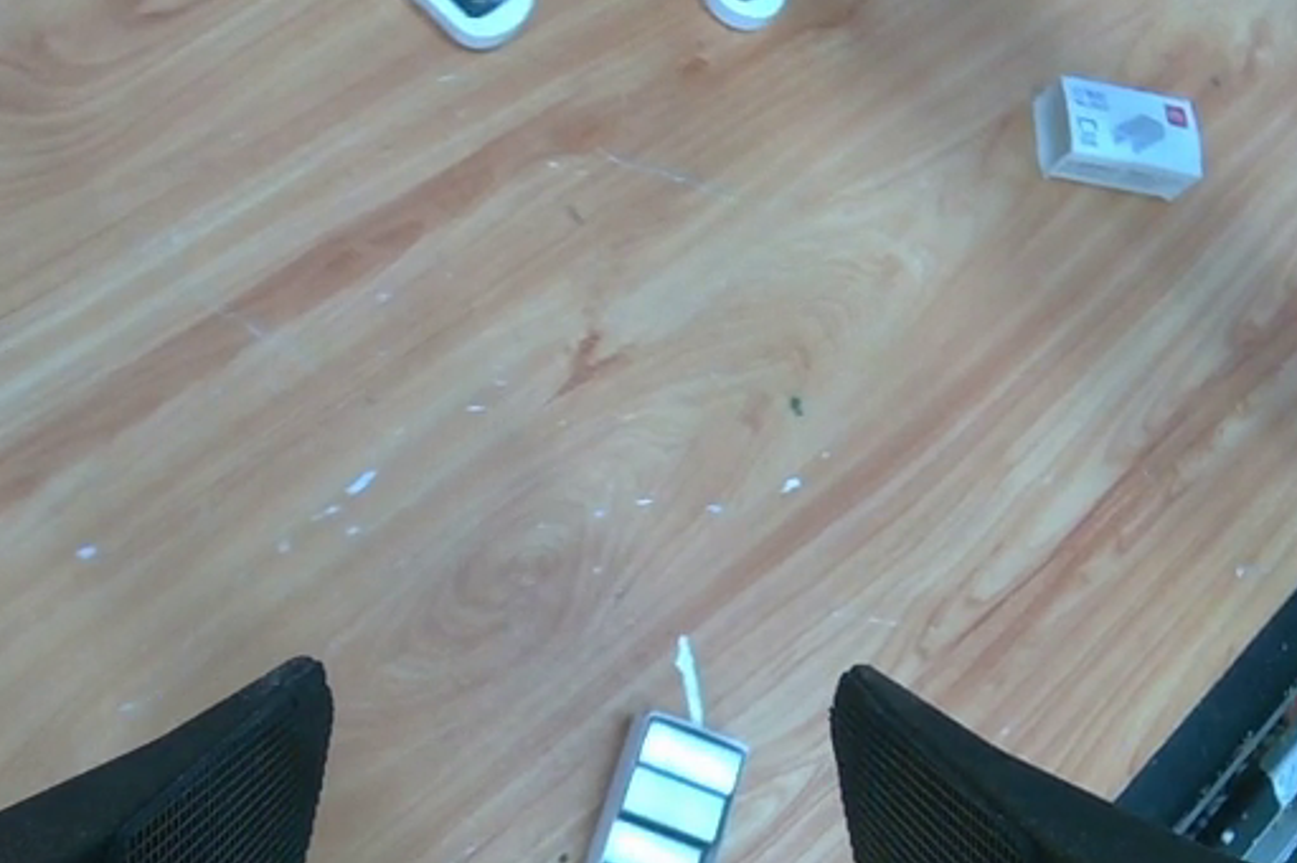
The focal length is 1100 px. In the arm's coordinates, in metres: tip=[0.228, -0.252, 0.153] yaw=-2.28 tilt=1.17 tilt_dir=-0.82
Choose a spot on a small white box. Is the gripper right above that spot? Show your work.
Small white box: pixel (1112, 130)
Going straight down, the gripper lands at: (443, 771)
Gap right in the image ≈ 0.213 m
Gap up in the image ≈ 0.221 m
Image right, in the arm's axes = (cos(yaw), sin(yaw)) = (cos(-2.28), sin(-2.28)) = (-0.651, -0.759)
Image up, in the arm's axes = (-sin(yaw), cos(yaw)) = (0.759, -0.651)
Move = gap right × image right + gap up × image up = 0.213 × (-0.651, -0.759) + 0.221 × (0.759, -0.651) = (0.029, -0.306) m
Target = tip + move = (0.228, -0.252) + (0.029, -0.306) = (0.257, -0.558) m
Distance to move = √(0.029² + (-0.306)²) = 0.307 m
Lined up (within 0.02 m)? 0.307 ≥ 0.02, so no
